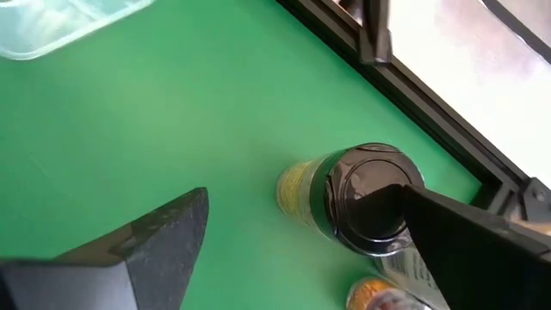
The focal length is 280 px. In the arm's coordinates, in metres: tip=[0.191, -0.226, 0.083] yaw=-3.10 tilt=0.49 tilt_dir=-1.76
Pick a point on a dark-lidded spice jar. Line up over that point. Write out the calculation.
Dark-lidded spice jar: pixel (328, 185)
Where the gripper would land: (280, 197)
Offset right in the picture ~ 0.010 m
Offset up in the picture ~ 0.007 m
Picture right, in the arm's axes = (cos(yaw), sin(yaw)) = (cos(-3.10), sin(-3.10)) = (-0.999, -0.042)
Picture up, in the arm's axes = (-sin(yaw), cos(yaw)) = (0.042, -0.999)
Move = offset right * picture right + offset up * picture up = 0.010 * (-0.999, -0.042) + 0.007 * (0.042, -0.999) = (-0.010, -0.007) m
Target = tip + move = (0.191, -0.226) + (-0.010, -0.007) = (0.181, -0.233) m
Distance to move = sqrt((-0.010)**2 + (-0.007)**2) = 0.012 m
Lined up before moving (within 0.02 m)? 0.012 < 0.02, so yes
